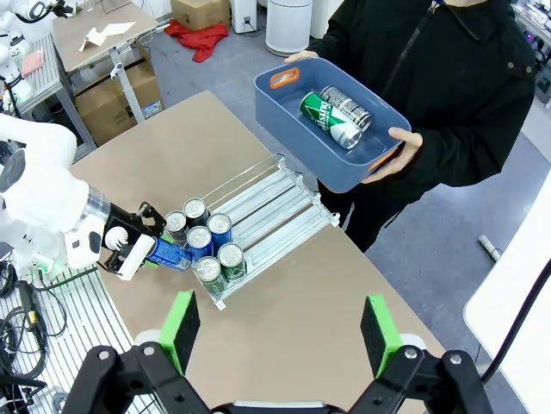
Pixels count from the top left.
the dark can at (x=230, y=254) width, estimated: 0.05 m
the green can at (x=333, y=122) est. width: 0.05 m
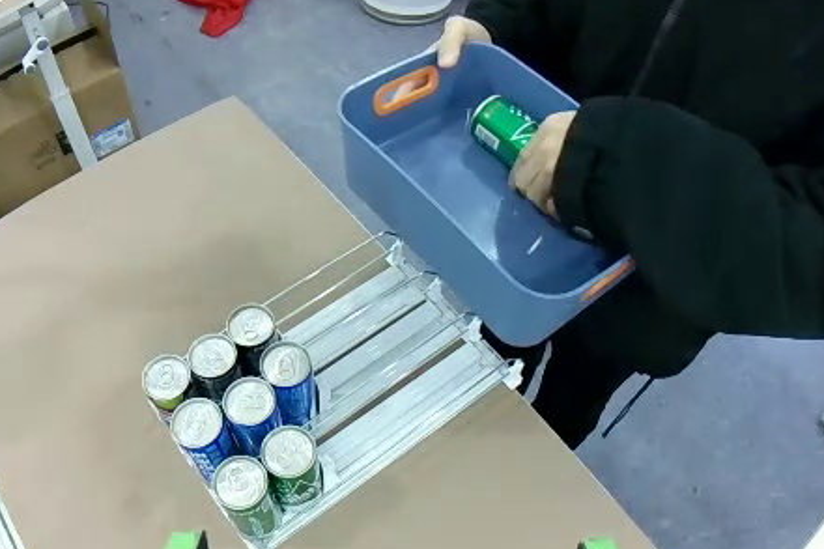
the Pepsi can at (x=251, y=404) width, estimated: 0.05 m
